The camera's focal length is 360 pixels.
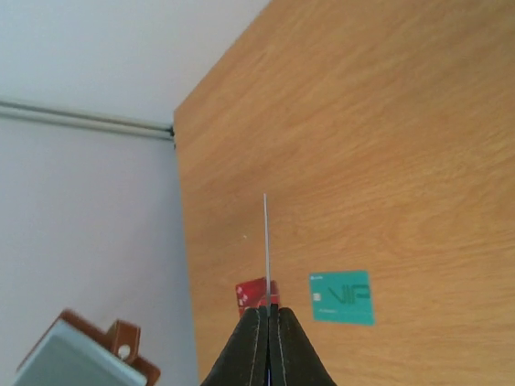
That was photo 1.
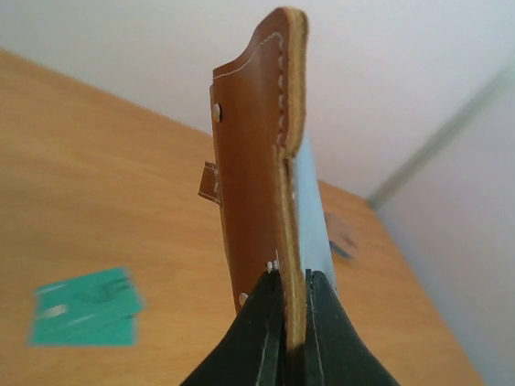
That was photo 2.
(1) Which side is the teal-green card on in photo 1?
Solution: right
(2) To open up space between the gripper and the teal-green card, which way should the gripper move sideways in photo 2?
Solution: right
